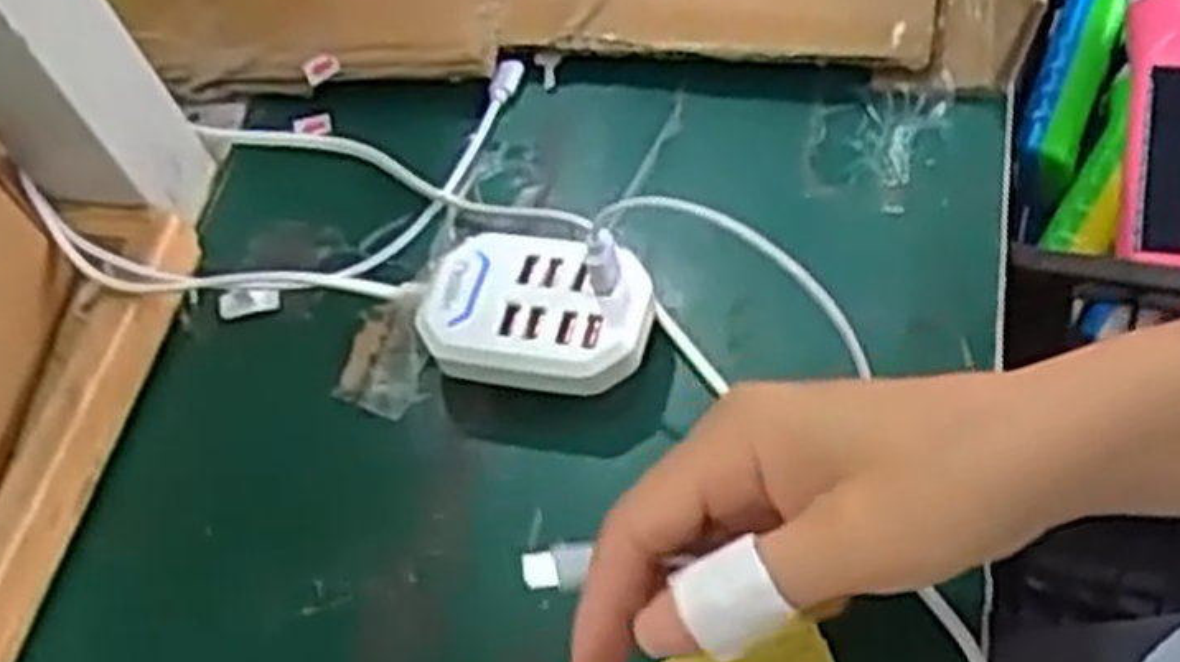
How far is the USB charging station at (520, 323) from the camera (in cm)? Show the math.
Endpoints: (415, 312), (655, 312)
Real size: about 8.1 cm
Apparent size = 655 - 415 = 240 px
Focal length: about 1290 px
Depth = focal length * real size / apparent size = 1290 * 8.1 / 240 = 43.5 cm
